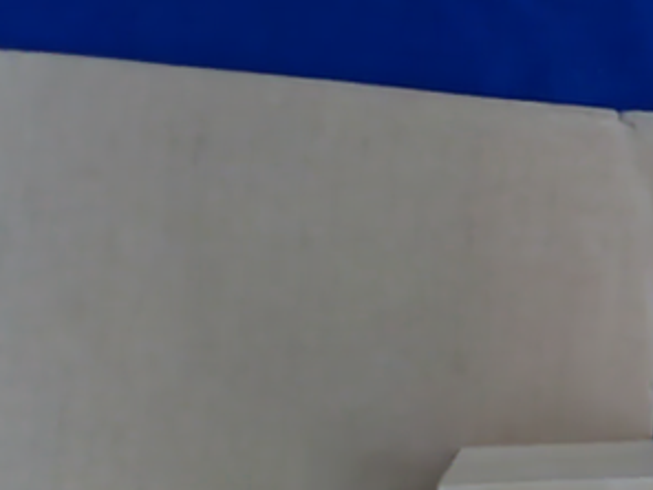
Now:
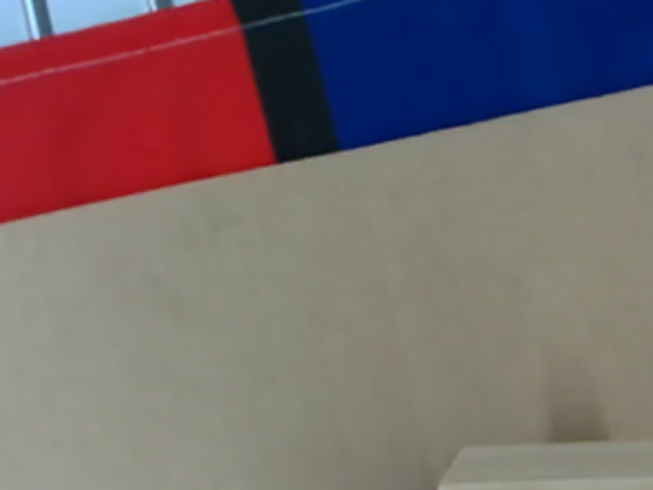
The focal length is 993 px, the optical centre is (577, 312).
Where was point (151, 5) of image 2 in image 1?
out of view
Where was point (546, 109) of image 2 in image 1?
[92, 58]
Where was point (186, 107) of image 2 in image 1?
out of view
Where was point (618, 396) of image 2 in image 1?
[77, 380]
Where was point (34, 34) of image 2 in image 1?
out of view
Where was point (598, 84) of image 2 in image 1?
[158, 51]
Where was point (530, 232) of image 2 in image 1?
[36, 181]
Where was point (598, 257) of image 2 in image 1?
[100, 229]
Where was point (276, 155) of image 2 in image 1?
out of view
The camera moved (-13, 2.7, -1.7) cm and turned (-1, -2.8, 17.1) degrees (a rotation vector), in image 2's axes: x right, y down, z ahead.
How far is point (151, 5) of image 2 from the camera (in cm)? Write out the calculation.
Same point in image 1: out of view, so can't triangulate
Depth ~ 31.4 cm
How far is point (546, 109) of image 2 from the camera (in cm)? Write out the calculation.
Same point in image 1: (92, 58)
Lens distortion: small
With the camera's turn undone = (92, 58) rotated by (1, 2.8, -17.1) degrees = (95, 190)
Disparity in x = 95 - 546 = -451 px
Pixels from centre = 95 - 577 = -482 px
Depth = (focal length * move right - pixels from centre * move ahead) / disparity = (993 * (-13) - (-482) * (-1.7)) / (-451) = (-12909 - 819.4) / (-451) = -13728.4 / (-451) = 30.4 cm
